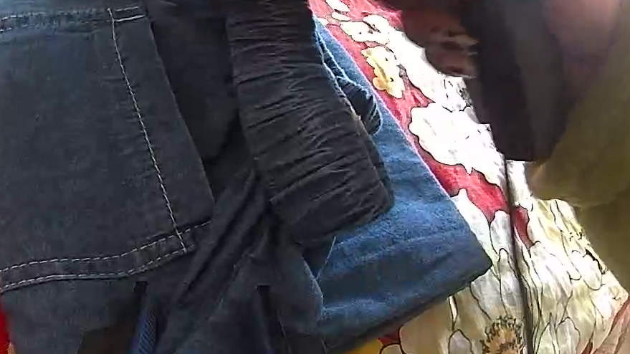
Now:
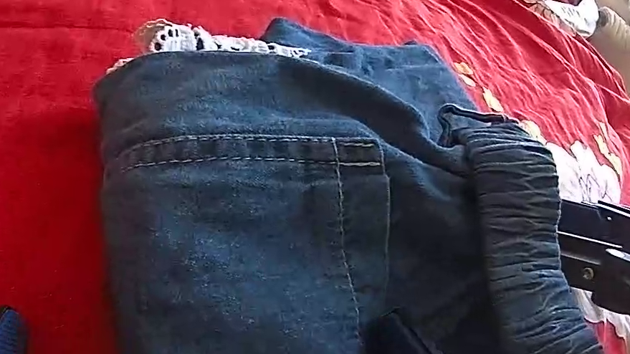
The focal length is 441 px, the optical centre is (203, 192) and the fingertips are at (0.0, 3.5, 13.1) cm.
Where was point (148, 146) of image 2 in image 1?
out of view
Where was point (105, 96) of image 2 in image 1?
out of view
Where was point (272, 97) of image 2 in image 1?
out of view
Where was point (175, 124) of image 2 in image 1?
[5, 11]
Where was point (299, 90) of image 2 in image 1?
out of view
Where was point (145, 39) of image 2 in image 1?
out of view
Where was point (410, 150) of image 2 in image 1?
[174, 4]
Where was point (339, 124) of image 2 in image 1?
out of view
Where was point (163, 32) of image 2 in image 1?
out of view
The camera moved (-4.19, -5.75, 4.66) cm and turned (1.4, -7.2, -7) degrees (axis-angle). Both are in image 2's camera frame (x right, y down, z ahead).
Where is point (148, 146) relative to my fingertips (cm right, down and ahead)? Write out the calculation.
In image 1: out of view, so can't triangulate
Estimated depth ≈ 11.1 cm
Right of the camera = (x − centre x) × depth ÷ focal length = (148 − 203) × 11.1 ÷ 441 = -1.4 cm
Down from the camera = (y − centre y) × depth ÷ focal length = (146 − 192) × 11.1 ÷ 441 = -1.2 cm
From the fingertips = (right, down, depth) − fingertips = (-1.4, -1.2, 11.1) − (0.0, 3.5, 13.1) = (-1.4, -4.7, -2.0) cm
If I closed now, would that point be between the fingertips? no
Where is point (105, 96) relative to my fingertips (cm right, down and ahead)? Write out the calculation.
In image 1: out of view, so can't triangulate
Estimated depth ≈ 13.4 cm
Right of the camera = (x − centre x) × depth ÷ focal length = (105 − 203) × 13.4 ÷ 441 = -3.0 cm
Down from the camera = (y − centre y) × depth ÷ focal length = (96 − 192) × 13.4 ÷ 441 = -2.9 cm
From the fingertips = (right, down, depth) − fingertips = (-3.0, -2.9, 13.4) − (0.0, 3.5, 13.1) = (-3.0, -6.4, 0.3) cm
If I closed now, would that point be between the fingertips? no
